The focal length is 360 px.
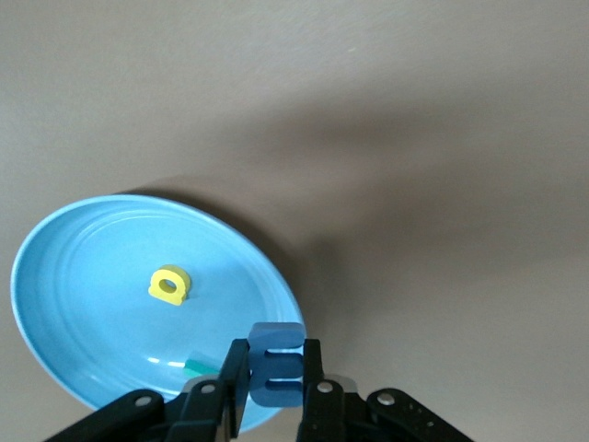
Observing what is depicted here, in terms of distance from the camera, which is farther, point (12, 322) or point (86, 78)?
point (12, 322)

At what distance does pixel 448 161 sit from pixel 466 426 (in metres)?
0.211

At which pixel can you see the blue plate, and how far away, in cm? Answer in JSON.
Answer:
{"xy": [74, 267], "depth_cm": 23.9}

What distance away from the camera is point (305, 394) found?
12.1 centimetres

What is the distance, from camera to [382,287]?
0.761ft

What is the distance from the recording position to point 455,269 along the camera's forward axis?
0.729ft

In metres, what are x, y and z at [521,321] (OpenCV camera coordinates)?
(0.147, 0.064, 0.232)

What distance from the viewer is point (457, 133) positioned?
0.190 meters

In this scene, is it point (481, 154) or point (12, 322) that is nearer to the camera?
point (481, 154)

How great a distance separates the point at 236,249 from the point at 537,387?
0.770 ft

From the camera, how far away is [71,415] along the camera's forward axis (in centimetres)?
31.3

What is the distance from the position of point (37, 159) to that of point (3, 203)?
0.147 feet

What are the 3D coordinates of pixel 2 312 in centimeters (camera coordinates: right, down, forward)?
(-22.8, 6.8, 27.3)

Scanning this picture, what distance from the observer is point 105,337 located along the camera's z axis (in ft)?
0.866

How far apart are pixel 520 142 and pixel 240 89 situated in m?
0.153

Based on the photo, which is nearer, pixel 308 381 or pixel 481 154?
pixel 308 381

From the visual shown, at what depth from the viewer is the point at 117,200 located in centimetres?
19.5

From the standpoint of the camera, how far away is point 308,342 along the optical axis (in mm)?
158
